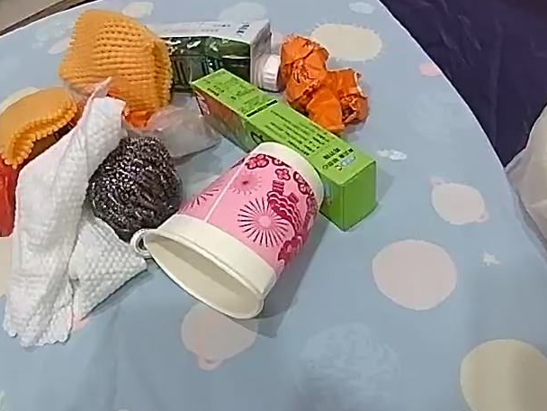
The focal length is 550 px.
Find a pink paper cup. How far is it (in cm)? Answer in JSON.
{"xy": [228, 246], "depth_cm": 26.8}
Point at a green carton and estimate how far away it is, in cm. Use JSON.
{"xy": [247, 115], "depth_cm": 34.1}
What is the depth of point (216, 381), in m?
0.28
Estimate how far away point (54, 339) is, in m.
0.32
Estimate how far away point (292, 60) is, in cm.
36.9
